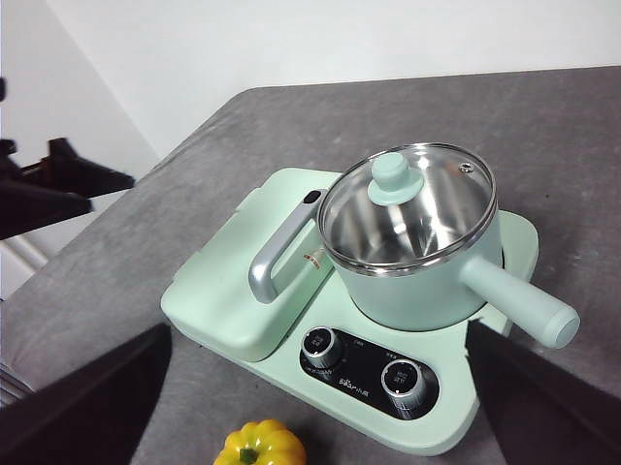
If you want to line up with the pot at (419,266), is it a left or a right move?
right
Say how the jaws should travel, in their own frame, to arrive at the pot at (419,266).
right 7.7 centimetres, down 7.3 centimetres, forward 19.6 centimetres
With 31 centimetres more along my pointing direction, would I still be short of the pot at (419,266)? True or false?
false
